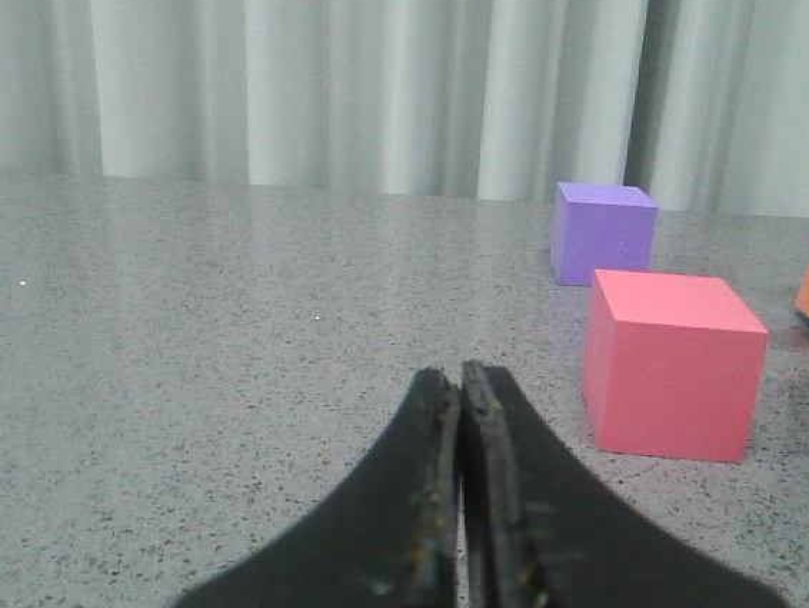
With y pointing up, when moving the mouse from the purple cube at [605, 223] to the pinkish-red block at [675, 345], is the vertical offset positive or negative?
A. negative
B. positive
A.
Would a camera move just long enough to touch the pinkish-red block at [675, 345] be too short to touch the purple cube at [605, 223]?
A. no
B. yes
B.
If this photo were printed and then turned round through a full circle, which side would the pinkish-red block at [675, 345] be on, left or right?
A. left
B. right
B.
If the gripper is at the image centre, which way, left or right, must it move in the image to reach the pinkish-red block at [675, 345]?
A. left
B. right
B.
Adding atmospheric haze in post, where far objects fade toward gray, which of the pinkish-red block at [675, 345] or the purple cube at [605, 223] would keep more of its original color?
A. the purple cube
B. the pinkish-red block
B.
